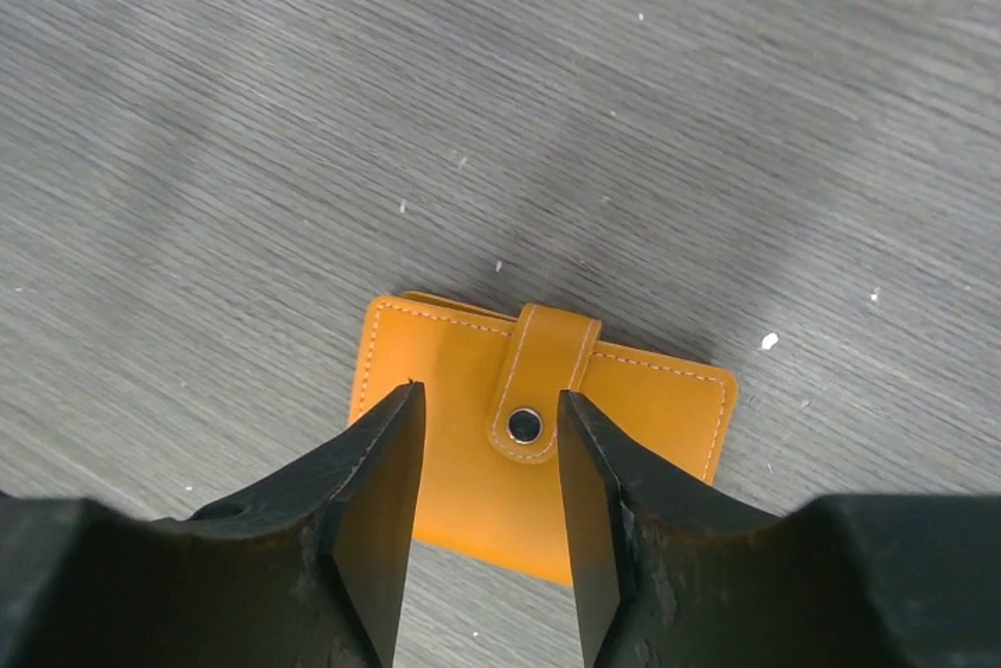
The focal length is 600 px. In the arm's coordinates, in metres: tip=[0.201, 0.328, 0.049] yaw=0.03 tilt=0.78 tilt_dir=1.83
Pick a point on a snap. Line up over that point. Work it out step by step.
Snap: at (524, 425)
Where the gripper would land: (499, 390)
Error right in the image ≈ 0.008 m
Error up in the image ≈ -0.009 m
Image right, in the arm's axes = (cos(yaw), sin(yaw)) = (cos(0.03), sin(0.03)) = (1.000, 0.030)
Image up, in the arm's axes = (-sin(yaw), cos(yaw)) = (-0.030, 1.000)
Move = error right * image right + error up * image up = 0.008 * (1.000, 0.030) + (-0.009) * (-0.030, 1.000) = (0.008, -0.009) m
New position = tip + move = (0.201, 0.328) + (0.008, -0.009) = (0.209, 0.319) m
Distance to move = sqrt(0.008^2 + (-0.009)^2) = 0.012 m
Lined up before the move (within 0.02 m)? 0.012 < 0.02, so yes
